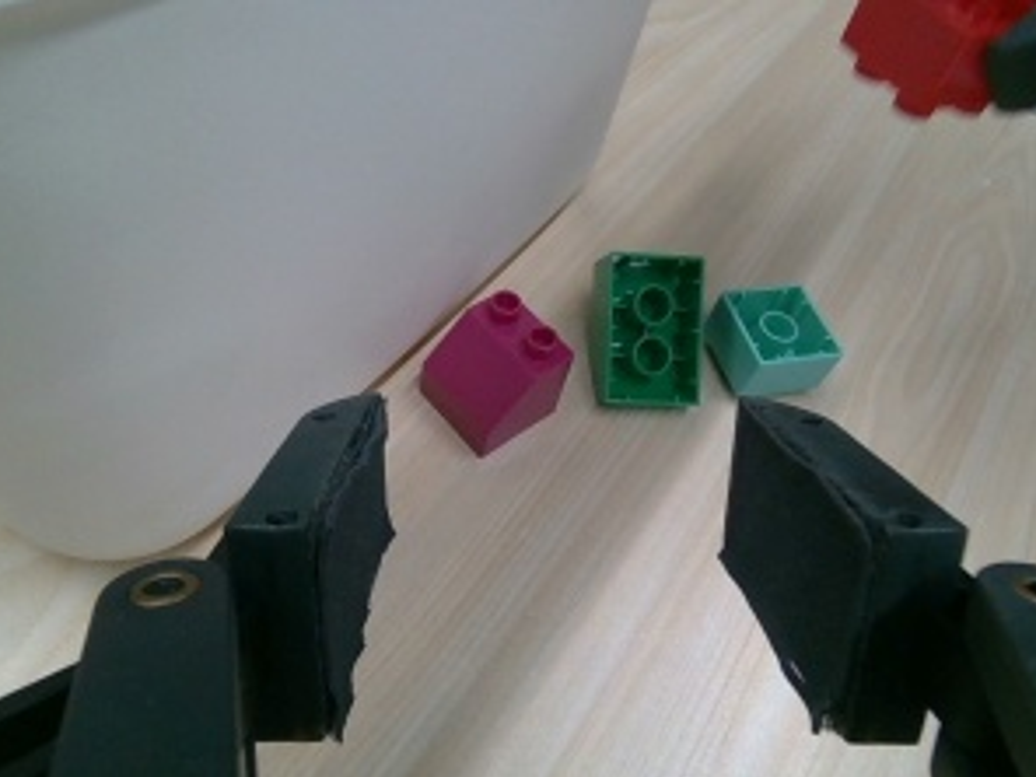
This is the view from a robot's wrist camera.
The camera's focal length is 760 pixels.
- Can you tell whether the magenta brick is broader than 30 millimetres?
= Yes.
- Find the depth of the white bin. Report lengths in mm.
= 119
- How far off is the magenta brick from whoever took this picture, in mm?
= 220
